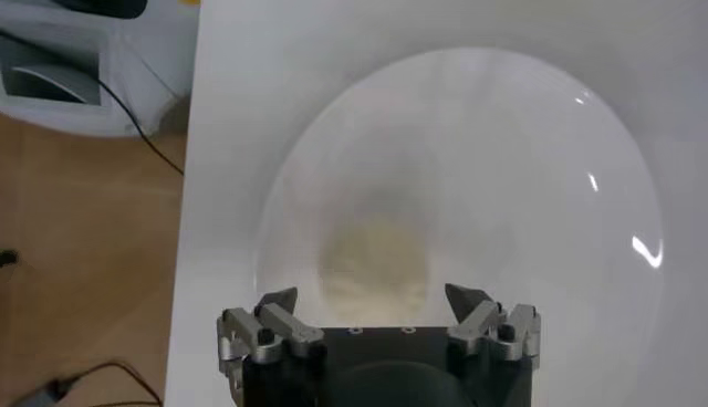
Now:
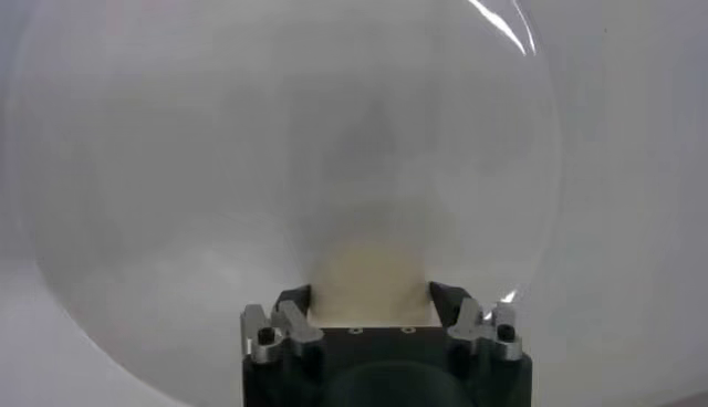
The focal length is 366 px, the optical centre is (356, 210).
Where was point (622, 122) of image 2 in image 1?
out of view
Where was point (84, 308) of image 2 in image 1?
hidden
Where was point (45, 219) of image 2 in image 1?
[266, 270]
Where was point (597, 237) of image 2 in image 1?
[675, 370]
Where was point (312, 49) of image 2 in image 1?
[480, 179]
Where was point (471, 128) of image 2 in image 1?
[587, 261]
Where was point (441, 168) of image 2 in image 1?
[556, 287]
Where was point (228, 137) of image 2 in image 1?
[403, 234]
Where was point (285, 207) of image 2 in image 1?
[431, 294]
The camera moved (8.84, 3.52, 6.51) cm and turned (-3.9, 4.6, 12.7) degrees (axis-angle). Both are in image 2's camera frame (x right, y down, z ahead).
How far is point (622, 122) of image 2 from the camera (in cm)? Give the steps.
In image 1: out of view, so can't triangulate
Depth: about 28.1 cm
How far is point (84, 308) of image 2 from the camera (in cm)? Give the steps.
In image 1: hidden, so can't triangulate
Depth: about 20.0 cm
